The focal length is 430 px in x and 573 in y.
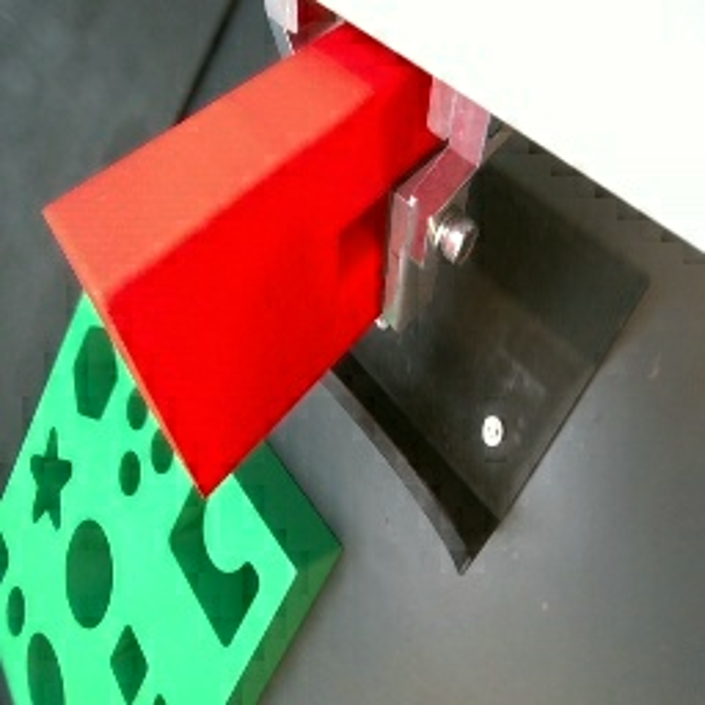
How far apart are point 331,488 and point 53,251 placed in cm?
28.4

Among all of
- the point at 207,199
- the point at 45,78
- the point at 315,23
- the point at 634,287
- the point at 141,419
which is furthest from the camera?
the point at 45,78

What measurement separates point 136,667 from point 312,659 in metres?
0.117

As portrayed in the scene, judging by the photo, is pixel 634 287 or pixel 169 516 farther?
pixel 169 516

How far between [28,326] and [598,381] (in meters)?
0.430

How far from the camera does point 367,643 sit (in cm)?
24.3

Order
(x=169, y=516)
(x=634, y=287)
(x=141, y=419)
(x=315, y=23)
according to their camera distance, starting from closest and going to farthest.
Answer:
(x=315, y=23)
(x=634, y=287)
(x=169, y=516)
(x=141, y=419)

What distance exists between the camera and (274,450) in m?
0.284

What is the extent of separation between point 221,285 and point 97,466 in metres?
0.251

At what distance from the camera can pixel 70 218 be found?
0.086 meters

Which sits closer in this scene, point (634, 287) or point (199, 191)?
point (199, 191)

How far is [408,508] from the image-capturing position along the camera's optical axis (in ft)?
0.784

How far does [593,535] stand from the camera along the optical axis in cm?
19.7

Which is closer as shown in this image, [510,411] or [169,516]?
[510,411]

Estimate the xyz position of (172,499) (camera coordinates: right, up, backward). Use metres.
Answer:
(-0.102, -0.064, -0.255)

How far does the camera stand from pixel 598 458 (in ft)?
0.651

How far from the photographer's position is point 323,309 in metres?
0.120

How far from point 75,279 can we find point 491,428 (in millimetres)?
349

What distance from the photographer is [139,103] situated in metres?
0.339

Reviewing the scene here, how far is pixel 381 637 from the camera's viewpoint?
239 millimetres

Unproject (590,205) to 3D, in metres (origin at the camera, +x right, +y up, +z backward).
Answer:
(0.121, 0.055, -0.210)

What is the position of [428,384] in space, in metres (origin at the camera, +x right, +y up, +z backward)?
(0.045, -0.012, -0.232)

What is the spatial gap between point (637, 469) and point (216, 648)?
21.9cm
